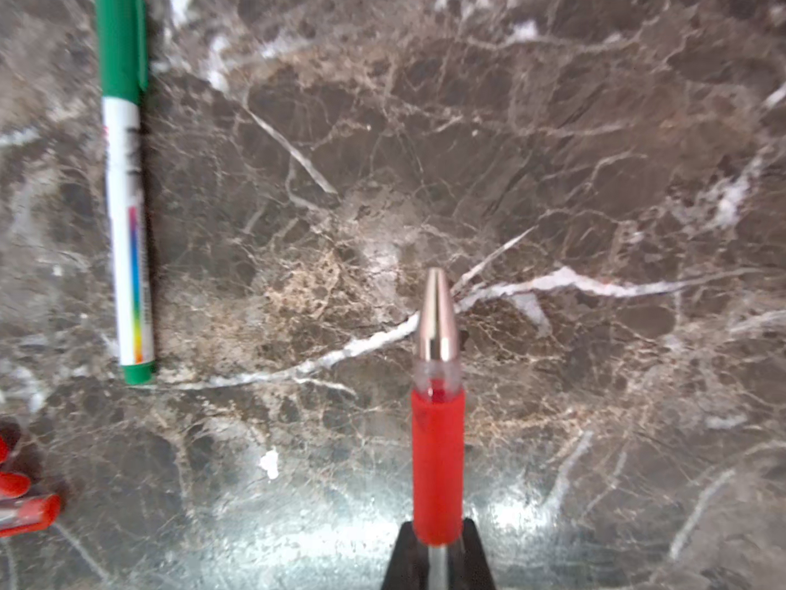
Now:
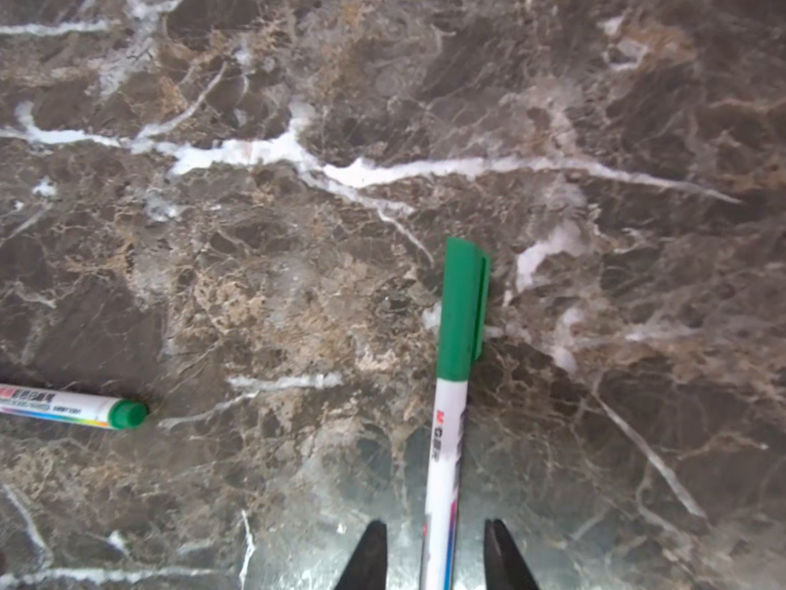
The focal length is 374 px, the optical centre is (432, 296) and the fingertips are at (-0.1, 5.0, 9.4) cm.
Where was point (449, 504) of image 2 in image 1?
[126, 207]
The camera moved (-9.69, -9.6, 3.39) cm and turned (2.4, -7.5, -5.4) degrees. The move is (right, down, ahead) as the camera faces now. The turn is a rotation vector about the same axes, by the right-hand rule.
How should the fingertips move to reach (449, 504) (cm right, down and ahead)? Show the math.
Match in image 1: (126, 207)
Lens distortion: small
Without the rotation = (126, 207) rotated by (-2.4, 7.5, 5.4) degrees = (210, 207)
Parallax in y = 207 - 504 = -297 px
Pixels from centre = 207 - 296 = -89 px
Depth = (focal length × move down - pixels from centre × move ahead) / parallax = (374 × (-9.6) - (-89) × 3.39) / (-297) = (-3590.4 - (-301.71)) / (-297) = -3288.69 / (-297) = 11.1 cm
Right of the camera ≈ 0.5 cm
Down from the camera ≈ 5.8 cm
From the fingertips = (right, down, depth) - fingertips = (0.5, 5.8, 11.1) - (-0.1, 5.0, 9.4) = (0.6, 0.8, 1.7) cm
Between the fingers? maybe
